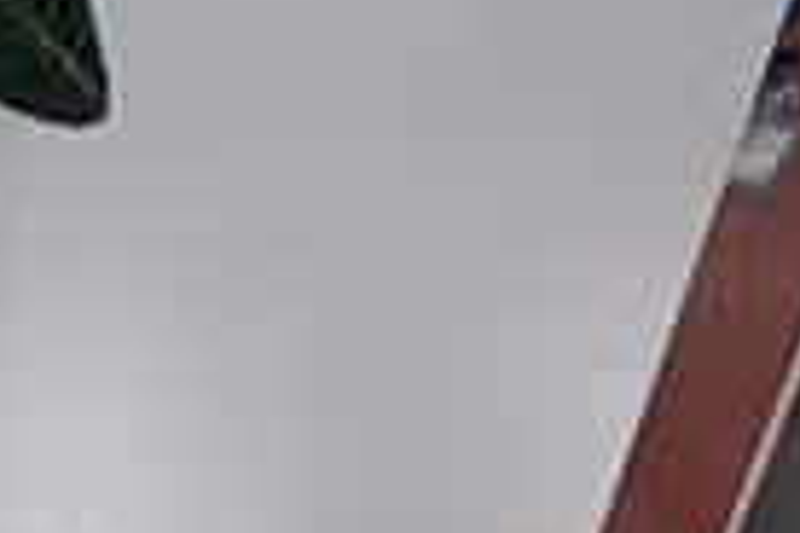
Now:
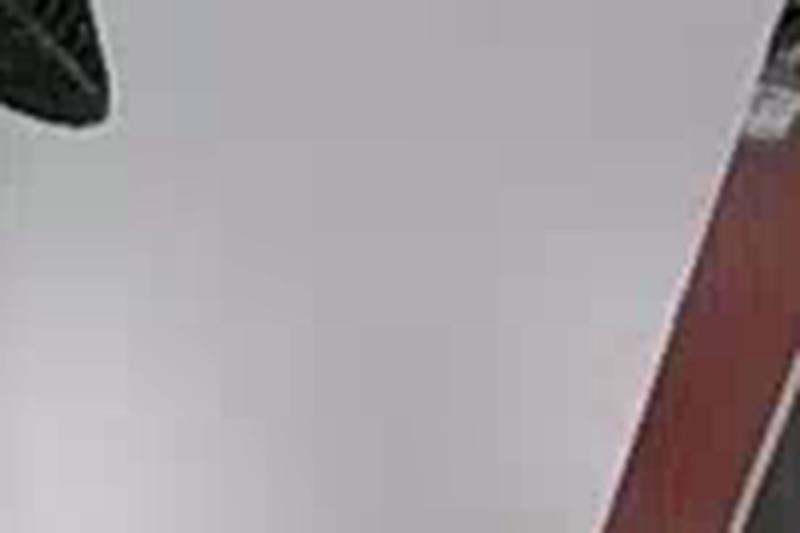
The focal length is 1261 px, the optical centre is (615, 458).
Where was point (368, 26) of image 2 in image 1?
[376, 99]
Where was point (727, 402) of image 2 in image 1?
[713, 436]
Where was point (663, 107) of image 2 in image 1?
[653, 167]
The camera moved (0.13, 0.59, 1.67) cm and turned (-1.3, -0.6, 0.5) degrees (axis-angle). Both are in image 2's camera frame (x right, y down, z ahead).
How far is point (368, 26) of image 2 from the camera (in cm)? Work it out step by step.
Match in image 1: (376, 99)
Lens distortion: small
Without the rotation = (376, 99) rotated by (1.3, 0.6, -0.5) degrees = (385, 71)
Parallax in y = 71 - 26 = 45 px
Pixels from centre = 71 - 458 = -387 px
Depth = (focal length · move down - pixels from centre · move ahead) / parallax = (1261 · 0.59 - (-387) · 1.67) / 45 = (743.99 - (-646.29)) / 45 = 1390.28 / 45 = 30.9 cm
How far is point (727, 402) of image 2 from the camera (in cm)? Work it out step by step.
Match in image 1: (713, 436)
Lens distortion: small
Without the rotation = (713, 436) rotated by (1.3, 0.6, -0.5) degrees = (726, 406)
Parallax in y = 406 - 402 = 4 px, too small to triangulate
Estimated depth ≈ 288.0 cm
